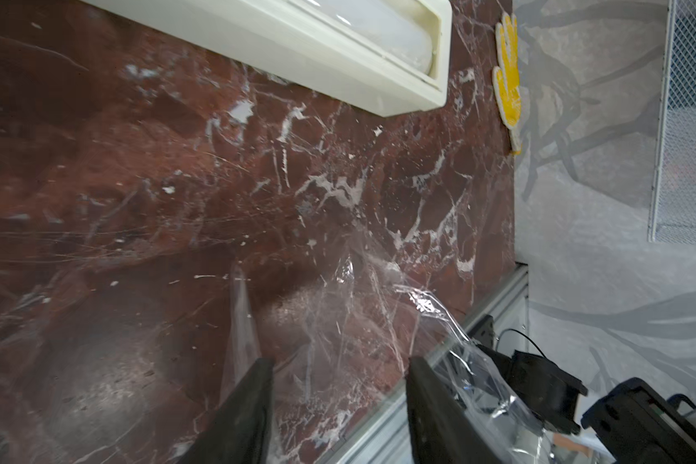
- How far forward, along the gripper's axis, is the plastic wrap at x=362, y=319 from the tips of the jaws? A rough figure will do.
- Approximately 18 centimetres.
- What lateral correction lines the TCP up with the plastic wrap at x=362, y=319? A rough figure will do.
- Right 3 centimetres.
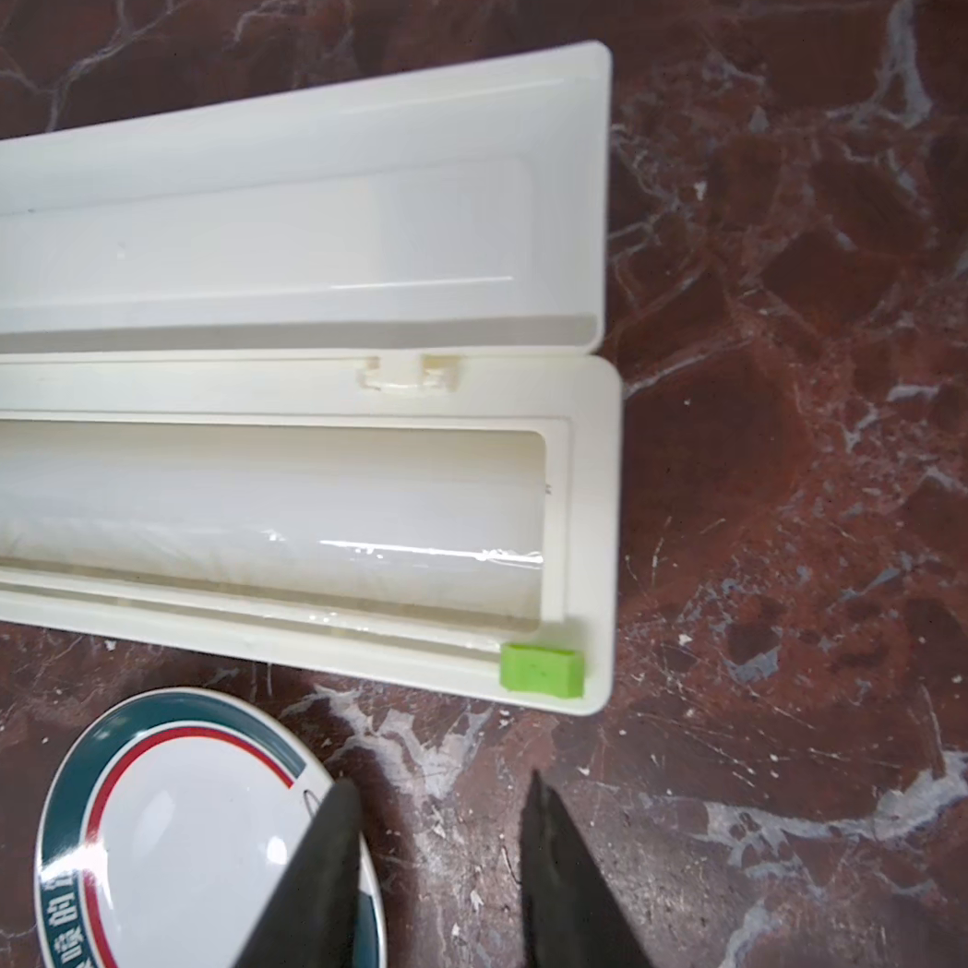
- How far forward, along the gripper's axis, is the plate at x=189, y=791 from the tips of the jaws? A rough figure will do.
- Approximately 13 centimetres.
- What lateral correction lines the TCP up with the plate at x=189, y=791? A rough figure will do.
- Left 12 centimetres.
